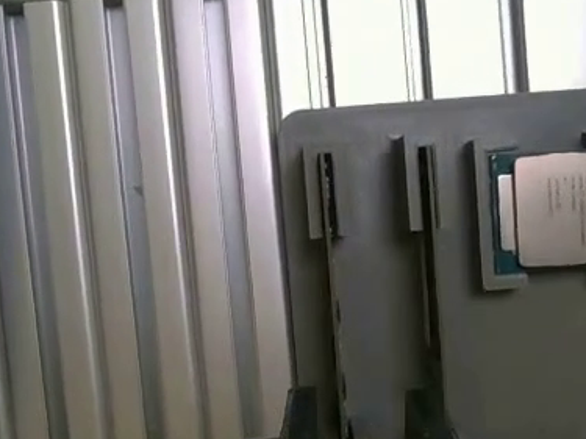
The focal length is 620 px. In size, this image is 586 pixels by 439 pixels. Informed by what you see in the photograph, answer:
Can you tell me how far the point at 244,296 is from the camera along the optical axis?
253 mm

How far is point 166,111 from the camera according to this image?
9.88 inches

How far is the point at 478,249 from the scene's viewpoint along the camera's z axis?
242 mm

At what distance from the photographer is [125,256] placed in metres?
0.252

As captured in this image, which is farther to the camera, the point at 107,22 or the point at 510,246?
the point at 107,22

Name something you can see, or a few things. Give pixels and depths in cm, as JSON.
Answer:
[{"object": "edge-on ram", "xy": [338, 305], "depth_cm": 23.8}]

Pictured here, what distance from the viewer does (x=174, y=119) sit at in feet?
0.827

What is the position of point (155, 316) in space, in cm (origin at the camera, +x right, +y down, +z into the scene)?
(-5.6, 4.0, 25.3)

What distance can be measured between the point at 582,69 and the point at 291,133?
121mm

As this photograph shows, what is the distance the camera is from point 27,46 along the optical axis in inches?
9.97

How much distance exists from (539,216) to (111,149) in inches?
6.68

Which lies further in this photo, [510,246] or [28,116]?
[28,116]

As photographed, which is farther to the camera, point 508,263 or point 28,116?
point 28,116

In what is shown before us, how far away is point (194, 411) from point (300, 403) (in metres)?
0.128

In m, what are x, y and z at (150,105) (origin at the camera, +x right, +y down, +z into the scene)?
(-0.057, -0.046, 0.251)

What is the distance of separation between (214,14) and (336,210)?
98 mm

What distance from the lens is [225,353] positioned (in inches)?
9.91

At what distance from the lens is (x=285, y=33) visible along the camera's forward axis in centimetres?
24.9
